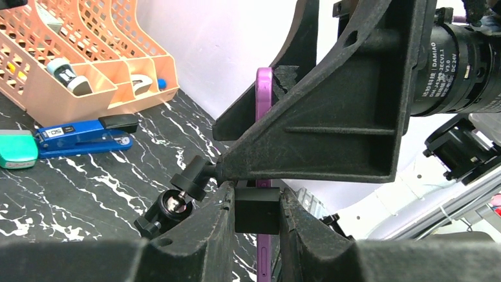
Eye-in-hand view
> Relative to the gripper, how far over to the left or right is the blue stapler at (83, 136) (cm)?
Left 27 cm.
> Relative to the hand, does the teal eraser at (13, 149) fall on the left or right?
Left.
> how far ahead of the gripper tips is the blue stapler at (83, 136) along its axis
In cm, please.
Roughly 21 cm.
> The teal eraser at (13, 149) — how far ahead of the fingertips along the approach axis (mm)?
Roughly 153 mm.
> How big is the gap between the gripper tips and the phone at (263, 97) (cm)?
Roughly 5 cm.
